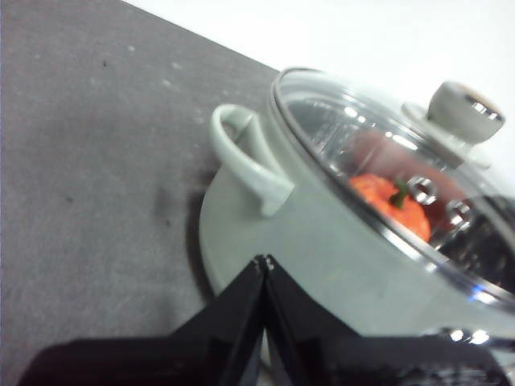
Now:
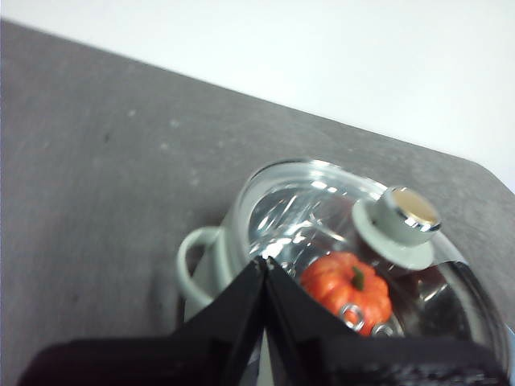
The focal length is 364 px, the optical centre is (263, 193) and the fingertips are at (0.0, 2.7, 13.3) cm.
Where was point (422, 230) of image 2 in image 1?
[490, 117]
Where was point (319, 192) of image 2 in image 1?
[350, 120]
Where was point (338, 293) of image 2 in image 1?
[378, 205]
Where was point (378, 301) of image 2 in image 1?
[418, 221]
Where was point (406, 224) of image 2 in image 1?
[475, 109]
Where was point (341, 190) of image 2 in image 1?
[370, 120]
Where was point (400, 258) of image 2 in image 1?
[462, 152]
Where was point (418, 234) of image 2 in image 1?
[485, 123]
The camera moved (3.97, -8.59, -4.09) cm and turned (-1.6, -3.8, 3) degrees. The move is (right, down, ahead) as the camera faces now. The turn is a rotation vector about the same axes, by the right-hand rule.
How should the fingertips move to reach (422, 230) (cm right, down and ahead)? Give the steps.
Same point in image 1: (490, 117)
Lens distortion: small
Without the rotation = (490, 117) rotated by (1.6, 3.8, -3) degrees = (522, 90)
Disparity in y = 90 − 230 = -140 px
Pixels from centre = 90 − 193 = -103 px
Depth = (focal length × move down − pixels from centre × move ahead) ÷ disparity = (364 × (-8.59) − (-103) × (-4.09)) ÷ (-140) = (-3126.76 − 421.27) ÷ (-140) = -3548.03 ÷ (-140) = 25.3 cm
Right of the camera = (x − centre x) × depth ÷ focal length = (422 − 263) × 25.3 ÷ 364 = 11.1 cm
Down from the camera = (y − centre y) × depth ÷ focal length = (230 − 193) × 25.3 ÷ 364 = 2.6 cm
Offset = (right, down, depth) − fingertips = (11.1, 2.6, 25.3) − (0.0, 2.7, 13.3) = (11.1, -0.1, 12.0) cm
Between the fingers? no
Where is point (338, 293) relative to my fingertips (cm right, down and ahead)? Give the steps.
Same point in image 1: (378, 205)
Lens distortion: small
Without the rotation = (378, 205) rotated by (1.6, 3.8, -3) degrees = (405, 188)
Disparity in y = 188 − 293 = -105 px
Pixels from centre = 188 − 193 = -5 px
Depth = (focal length × move down − pixels from centre × move ahead) ÷ disparity = (364 × (-8.59) − (-5) × (-4.09)) ÷ (-105) = (-3126.76 − 20.45) ÷ (-105) = -3147.21 ÷ (-105) = 30.0 cm
Right of the camera = (x − centre x) × depth ÷ focal length = (338 − 263) × 30.0 ÷ 364 = 6.2 cm
Down from the camera = (y − centre y) × depth ÷ focal length = (293 − 193) × 30.0 ÷ 364 = 8.2 cm
Offset = (right, down, depth) − fingertips = (6.2, 8.2, 30.0) − (0.0, 2.7, 13.3) = (6.2, 5.5, 16.7) cm
Between the fingers? no
